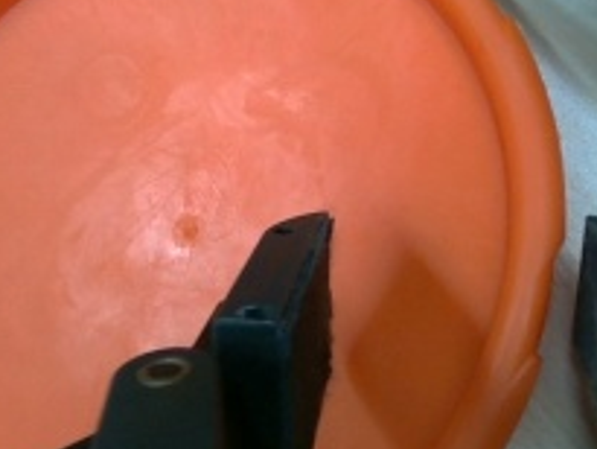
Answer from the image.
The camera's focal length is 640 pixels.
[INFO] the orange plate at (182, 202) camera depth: 13.4 centimetres.
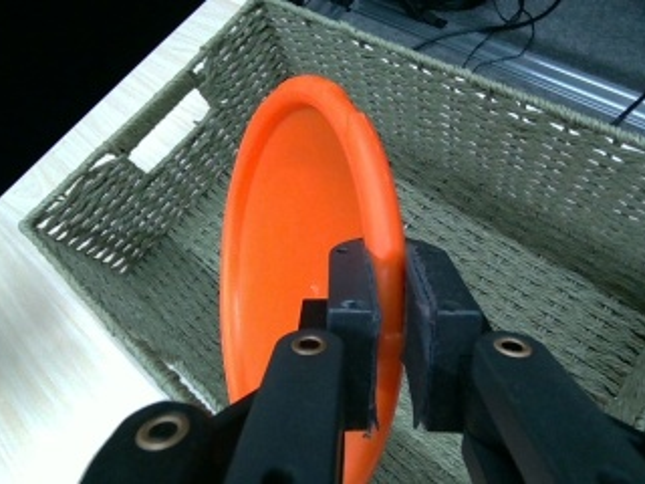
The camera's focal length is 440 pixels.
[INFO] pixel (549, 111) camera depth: 24.8 centimetres.
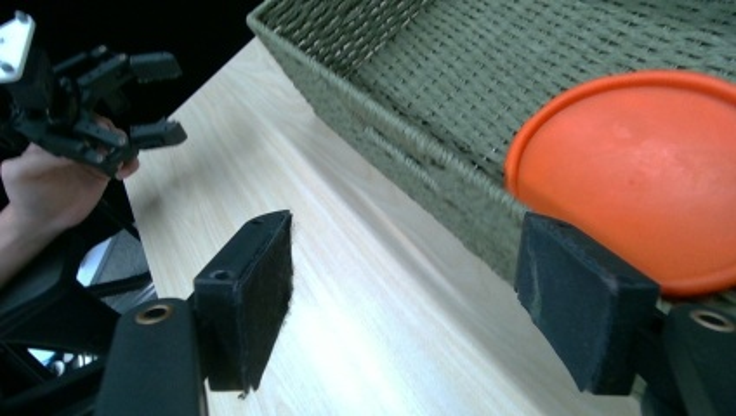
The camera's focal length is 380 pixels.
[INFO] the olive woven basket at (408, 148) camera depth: 19.5 centimetres.
